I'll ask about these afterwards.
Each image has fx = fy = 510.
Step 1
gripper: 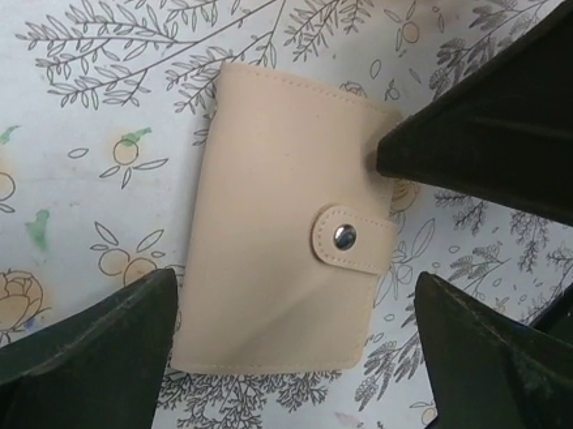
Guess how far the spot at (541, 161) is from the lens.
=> About 0.151 meters.
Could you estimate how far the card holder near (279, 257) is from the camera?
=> About 0.179 meters.
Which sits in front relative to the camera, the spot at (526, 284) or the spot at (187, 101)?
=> The spot at (187, 101).
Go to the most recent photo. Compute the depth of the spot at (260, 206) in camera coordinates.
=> About 0.174 meters.
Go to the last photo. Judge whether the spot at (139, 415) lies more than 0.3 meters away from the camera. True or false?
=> False.
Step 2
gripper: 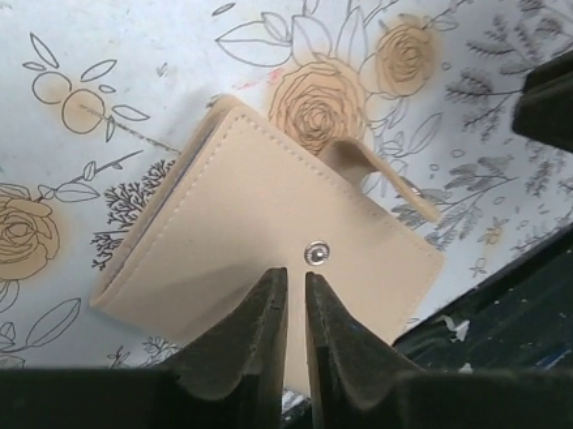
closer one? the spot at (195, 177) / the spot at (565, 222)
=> The spot at (195, 177).
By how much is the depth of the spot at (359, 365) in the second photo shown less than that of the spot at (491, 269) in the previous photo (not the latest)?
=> 0.176 meters.
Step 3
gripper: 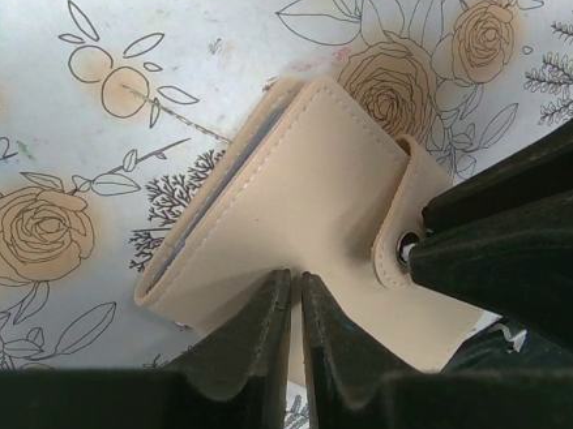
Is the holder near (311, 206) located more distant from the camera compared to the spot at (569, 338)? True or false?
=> True.
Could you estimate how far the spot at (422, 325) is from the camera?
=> About 0.173 meters.
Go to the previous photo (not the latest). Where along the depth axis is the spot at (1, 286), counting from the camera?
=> About 0.152 meters.
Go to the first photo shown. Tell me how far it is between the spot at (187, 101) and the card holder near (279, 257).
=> About 0.063 meters.
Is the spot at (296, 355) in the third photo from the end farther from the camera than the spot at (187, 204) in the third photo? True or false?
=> True.
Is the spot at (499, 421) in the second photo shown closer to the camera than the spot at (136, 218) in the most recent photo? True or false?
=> True.
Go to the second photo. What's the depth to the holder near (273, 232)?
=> About 0.161 meters.
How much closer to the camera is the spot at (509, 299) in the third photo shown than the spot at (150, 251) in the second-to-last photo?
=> 0.031 meters.
